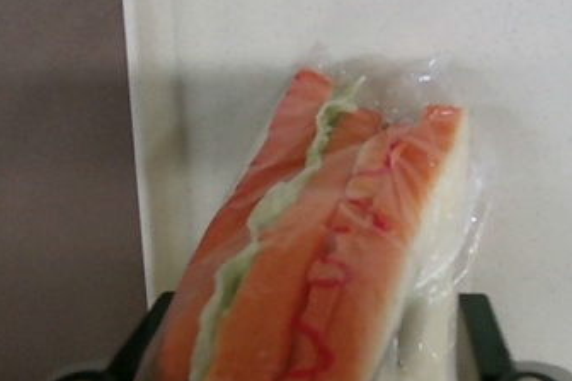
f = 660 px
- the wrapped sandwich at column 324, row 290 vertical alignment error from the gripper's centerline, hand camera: Up by 2.5 cm
